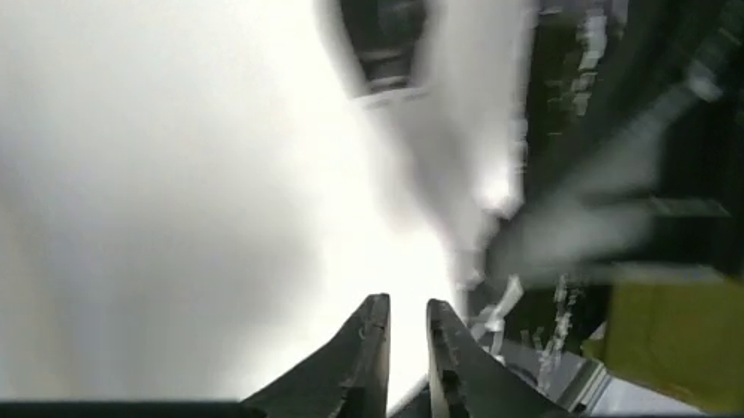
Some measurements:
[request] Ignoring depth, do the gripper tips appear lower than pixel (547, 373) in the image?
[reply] no
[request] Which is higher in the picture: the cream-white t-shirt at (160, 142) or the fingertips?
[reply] the cream-white t-shirt at (160, 142)
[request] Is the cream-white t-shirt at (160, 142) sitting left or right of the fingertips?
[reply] left
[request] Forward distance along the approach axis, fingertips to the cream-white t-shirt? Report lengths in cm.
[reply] 1.2
